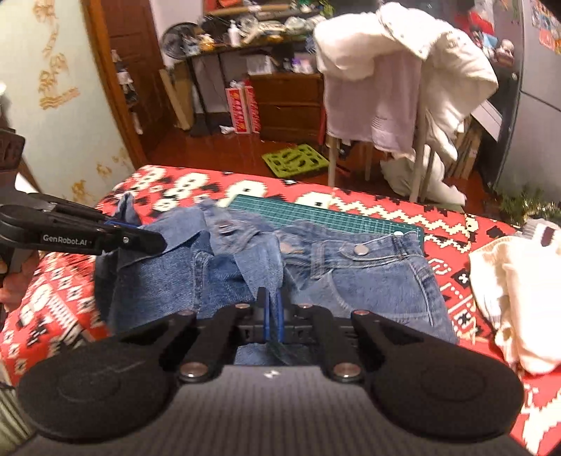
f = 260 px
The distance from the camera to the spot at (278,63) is 57 in.
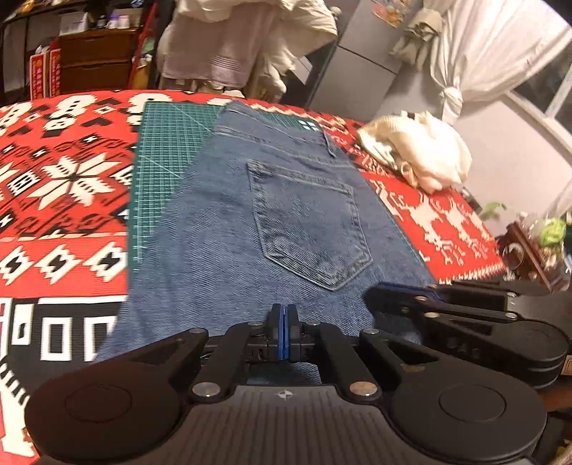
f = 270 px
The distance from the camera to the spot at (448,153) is 16 in.
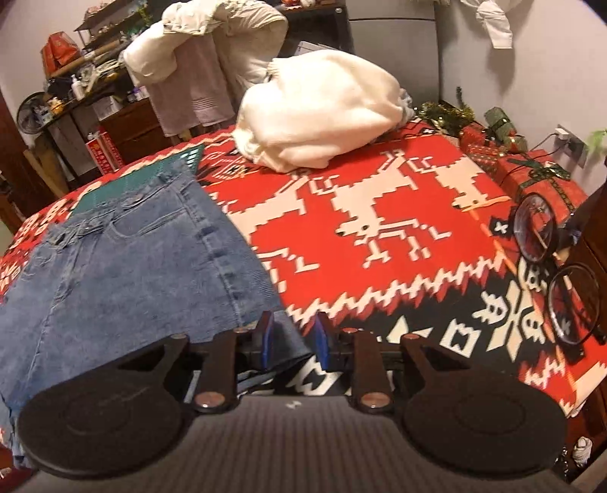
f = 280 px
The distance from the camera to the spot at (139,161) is 20 in.
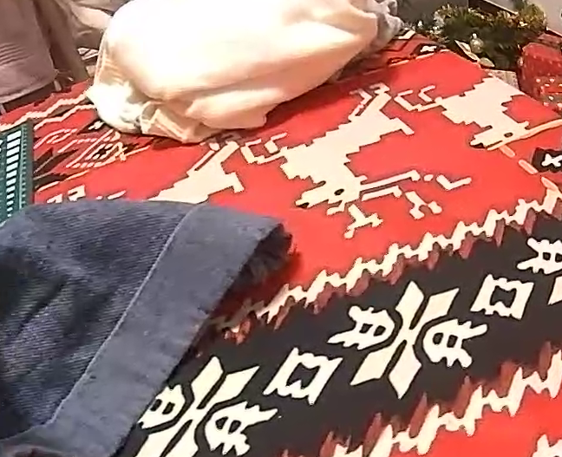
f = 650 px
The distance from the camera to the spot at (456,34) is 61 in.
